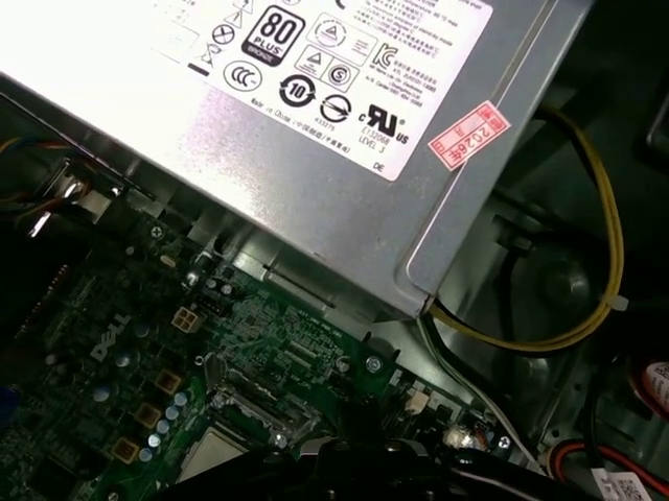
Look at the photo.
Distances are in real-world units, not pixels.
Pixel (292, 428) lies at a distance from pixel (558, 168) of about 171 mm.
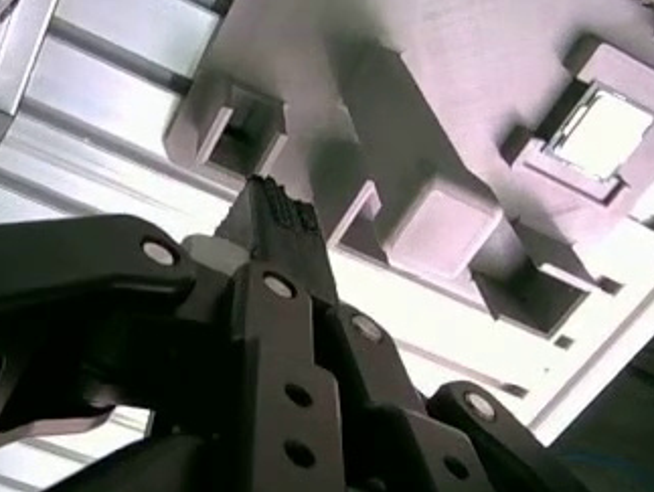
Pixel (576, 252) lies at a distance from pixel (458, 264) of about 194 mm.
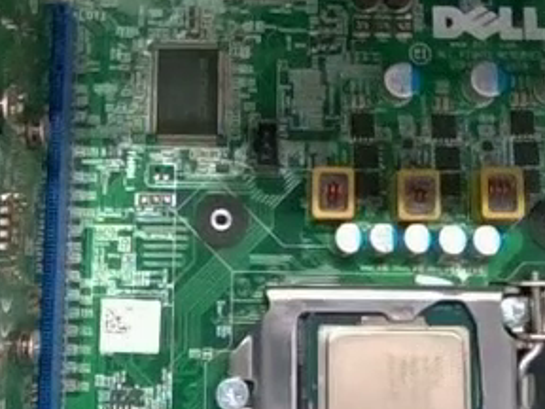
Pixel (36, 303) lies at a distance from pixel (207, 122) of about 54 mm.
